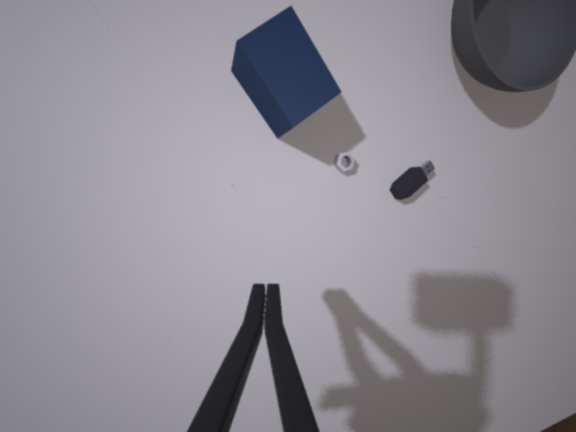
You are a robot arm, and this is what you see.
Looking at the image, is the bowl at x=514, y=40 situated on the gripper's left or right? Tell me briefly.

Should be right.

gripper axis vs the plug at x=411, y=181: inside 40 millimeters? True or false?

false

State the distance between the gripper fingertips and the block at x=283, y=72. Measure in mm. Tell me briefly.

My estimate: 114 millimeters.

The surface at x=334, y=162 — left of the gripper or not? True or false?

false

Is the surface at x=473, y=55 left or right of the gripper, and by how much in mm? Tell me briefly.

Should be 138 millimeters to the right.

Distance the end effector must still advance to come level with the nut at x=348, y=158 in mm? Answer in a sentence.

It's 99 millimeters.

The gripper tips — how far from the surface at x=443, y=214 in mm? Tell me briefly.

181 millimeters, roughly.

